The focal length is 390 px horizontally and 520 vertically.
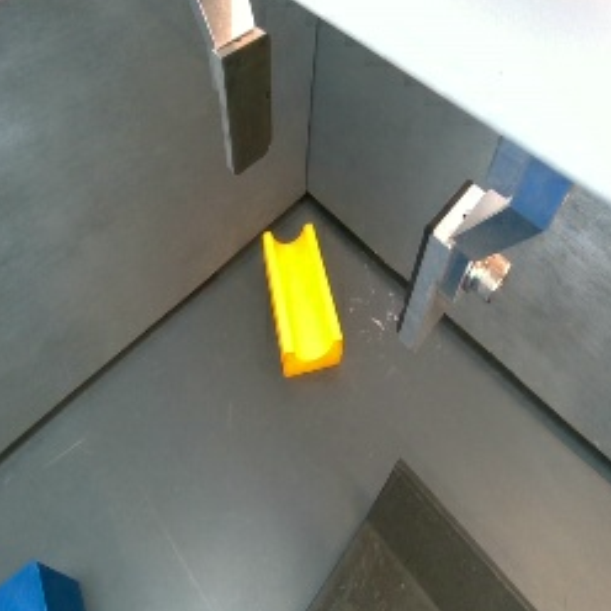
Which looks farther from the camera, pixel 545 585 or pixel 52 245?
pixel 52 245

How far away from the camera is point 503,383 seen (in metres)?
0.319

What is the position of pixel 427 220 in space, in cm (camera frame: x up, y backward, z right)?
(5.7, -34.7, 10.9)

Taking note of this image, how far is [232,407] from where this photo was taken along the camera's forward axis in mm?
305

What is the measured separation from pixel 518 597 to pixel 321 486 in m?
0.127

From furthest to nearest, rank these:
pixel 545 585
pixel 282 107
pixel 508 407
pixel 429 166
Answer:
1. pixel 282 107
2. pixel 429 166
3. pixel 508 407
4. pixel 545 585

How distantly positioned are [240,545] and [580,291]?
0.933 feet

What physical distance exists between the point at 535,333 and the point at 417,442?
0.114m

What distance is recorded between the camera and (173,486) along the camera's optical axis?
27.5 cm

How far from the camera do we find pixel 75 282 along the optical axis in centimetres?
29.6

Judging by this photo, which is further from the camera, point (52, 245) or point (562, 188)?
point (52, 245)

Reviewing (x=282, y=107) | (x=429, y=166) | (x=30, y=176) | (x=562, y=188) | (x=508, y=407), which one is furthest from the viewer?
(x=282, y=107)

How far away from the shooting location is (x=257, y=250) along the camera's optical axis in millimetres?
382

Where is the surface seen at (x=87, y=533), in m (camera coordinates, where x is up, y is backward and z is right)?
(-0.117, -0.259, -0.150)

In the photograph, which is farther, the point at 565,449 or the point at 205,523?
the point at 565,449

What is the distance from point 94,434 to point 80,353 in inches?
1.96

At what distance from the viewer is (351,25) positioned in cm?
8.5

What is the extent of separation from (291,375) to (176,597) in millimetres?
142

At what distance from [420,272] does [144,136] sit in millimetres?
282

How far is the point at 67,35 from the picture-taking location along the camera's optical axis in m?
0.288

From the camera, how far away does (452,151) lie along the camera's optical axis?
0.339m

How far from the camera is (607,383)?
0.283 metres

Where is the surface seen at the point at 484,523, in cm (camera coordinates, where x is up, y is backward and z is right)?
(-11.4, -26.8, 12.4)
